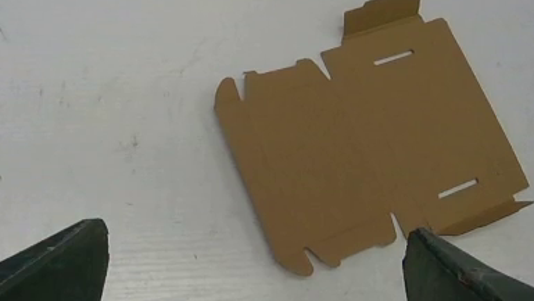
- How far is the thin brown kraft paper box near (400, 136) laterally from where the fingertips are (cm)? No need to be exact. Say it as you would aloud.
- Right: eleven centimetres
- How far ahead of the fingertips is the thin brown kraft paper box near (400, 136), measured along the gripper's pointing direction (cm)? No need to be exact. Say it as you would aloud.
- Twenty-three centimetres
